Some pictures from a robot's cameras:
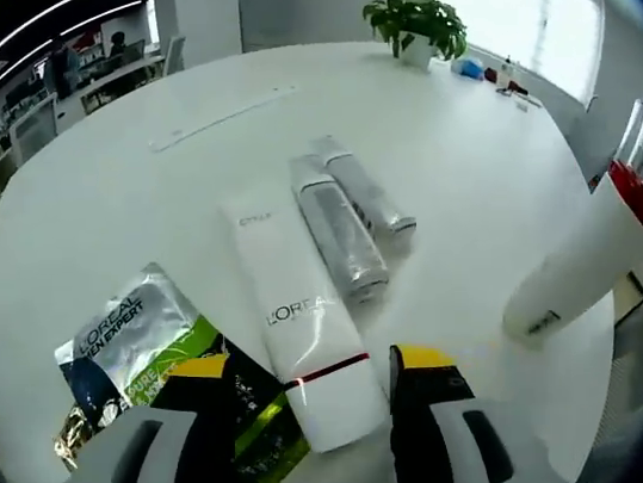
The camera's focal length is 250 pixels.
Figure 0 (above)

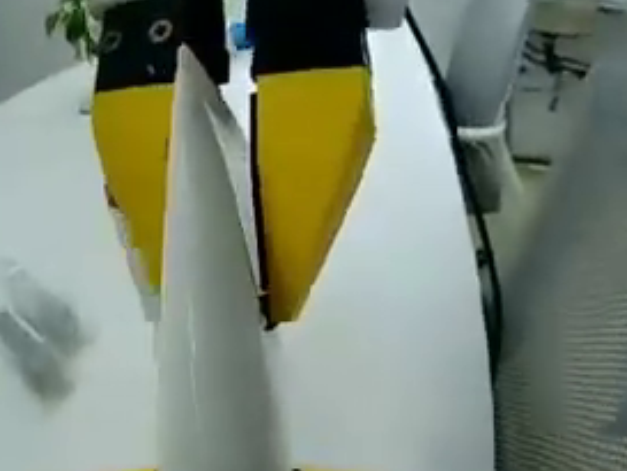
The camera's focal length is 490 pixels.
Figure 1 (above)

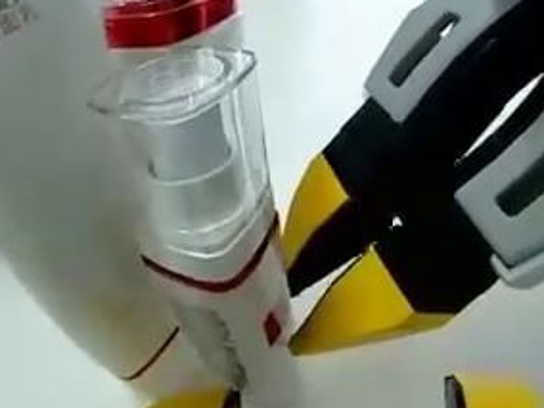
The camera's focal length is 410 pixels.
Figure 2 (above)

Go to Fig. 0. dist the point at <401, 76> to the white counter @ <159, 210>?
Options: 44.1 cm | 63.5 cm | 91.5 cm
63.5 cm
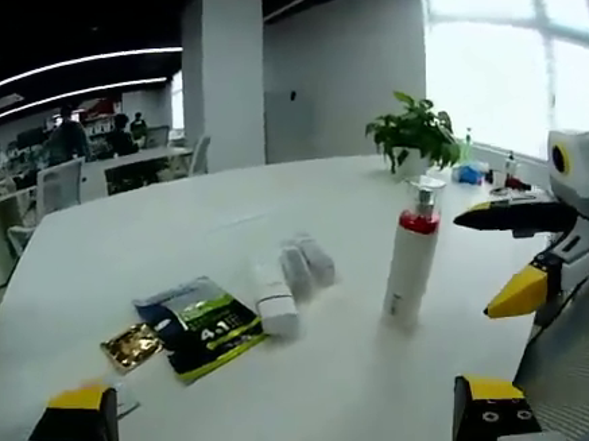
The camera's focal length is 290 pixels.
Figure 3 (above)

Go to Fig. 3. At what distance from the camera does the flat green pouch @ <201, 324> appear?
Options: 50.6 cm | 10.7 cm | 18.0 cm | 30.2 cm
30.2 cm
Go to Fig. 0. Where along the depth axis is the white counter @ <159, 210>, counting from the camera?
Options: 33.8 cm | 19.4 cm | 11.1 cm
19.4 cm
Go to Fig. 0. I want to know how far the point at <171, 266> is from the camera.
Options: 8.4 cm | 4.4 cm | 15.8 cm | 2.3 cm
15.8 cm
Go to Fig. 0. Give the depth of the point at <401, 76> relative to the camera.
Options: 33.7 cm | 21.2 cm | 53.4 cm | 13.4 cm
53.4 cm
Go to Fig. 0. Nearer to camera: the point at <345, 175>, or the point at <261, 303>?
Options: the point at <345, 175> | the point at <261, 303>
the point at <261, 303>
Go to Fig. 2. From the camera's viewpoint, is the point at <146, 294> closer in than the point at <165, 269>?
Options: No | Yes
No
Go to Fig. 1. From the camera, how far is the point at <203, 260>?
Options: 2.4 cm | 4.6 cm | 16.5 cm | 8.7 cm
8.7 cm
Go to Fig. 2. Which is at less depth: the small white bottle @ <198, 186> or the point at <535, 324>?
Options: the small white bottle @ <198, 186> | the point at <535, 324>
the small white bottle @ <198, 186>
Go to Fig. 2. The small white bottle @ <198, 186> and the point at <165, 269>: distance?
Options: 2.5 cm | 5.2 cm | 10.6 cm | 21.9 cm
2.5 cm
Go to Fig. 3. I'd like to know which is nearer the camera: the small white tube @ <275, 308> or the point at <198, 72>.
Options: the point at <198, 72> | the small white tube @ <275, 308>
the small white tube @ <275, 308>
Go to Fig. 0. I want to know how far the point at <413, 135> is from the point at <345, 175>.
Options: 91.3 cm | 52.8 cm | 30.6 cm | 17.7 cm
17.7 cm
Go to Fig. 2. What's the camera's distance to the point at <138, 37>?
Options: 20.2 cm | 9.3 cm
9.3 cm
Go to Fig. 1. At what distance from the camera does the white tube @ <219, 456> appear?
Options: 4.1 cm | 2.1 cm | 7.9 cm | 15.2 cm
7.9 cm
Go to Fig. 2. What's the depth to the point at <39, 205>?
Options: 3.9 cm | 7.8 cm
7.8 cm
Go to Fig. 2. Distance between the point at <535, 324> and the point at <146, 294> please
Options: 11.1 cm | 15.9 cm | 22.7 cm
15.9 cm
